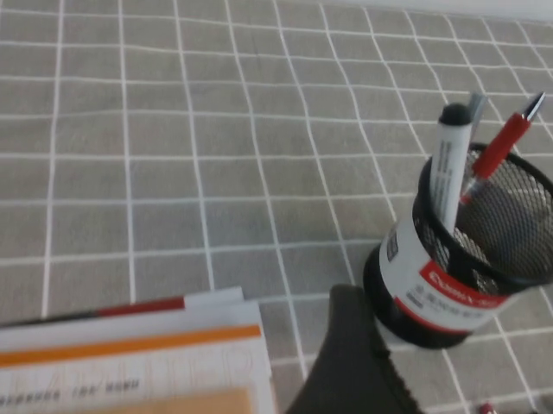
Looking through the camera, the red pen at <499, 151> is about 11.7 inches away.
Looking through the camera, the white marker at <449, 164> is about 10.6 inches away.
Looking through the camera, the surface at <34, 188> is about 14.9 inches away.
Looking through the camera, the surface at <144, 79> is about 18.6 inches away.
